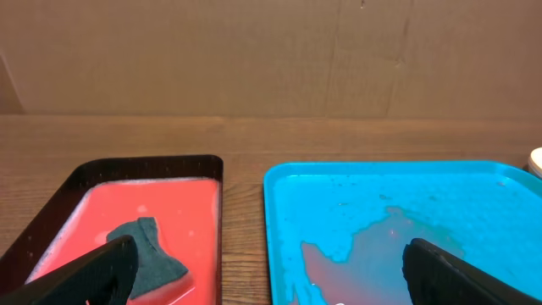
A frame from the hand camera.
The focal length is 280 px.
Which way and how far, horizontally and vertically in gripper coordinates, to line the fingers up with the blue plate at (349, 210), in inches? right by 4.0 inches, down by 5.9 inches
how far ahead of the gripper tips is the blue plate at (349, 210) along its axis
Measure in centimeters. 21.6 centimeters
